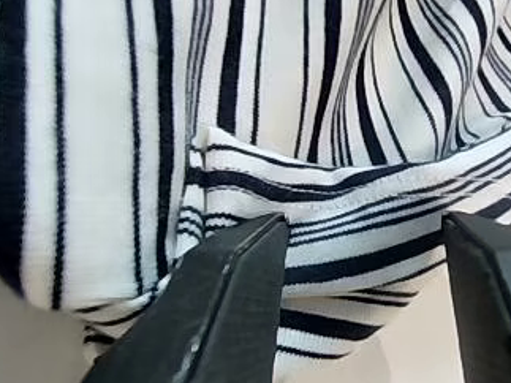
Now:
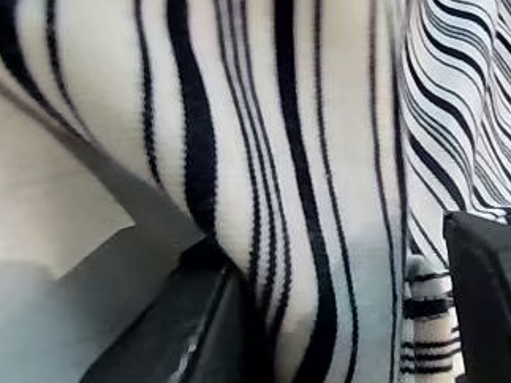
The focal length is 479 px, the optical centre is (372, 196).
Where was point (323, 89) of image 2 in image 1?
moved
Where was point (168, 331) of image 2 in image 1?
on the gripper
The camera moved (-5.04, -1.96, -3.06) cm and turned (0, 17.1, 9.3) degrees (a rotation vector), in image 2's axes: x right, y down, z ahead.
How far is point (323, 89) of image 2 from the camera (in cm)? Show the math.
In image 1: it moved, so can't triangulate
Depth by eye: about 7.8 cm
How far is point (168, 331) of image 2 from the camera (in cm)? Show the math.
In image 1: it moves with the camera, so can't triangulate
Depth by eye: about 6.3 cm
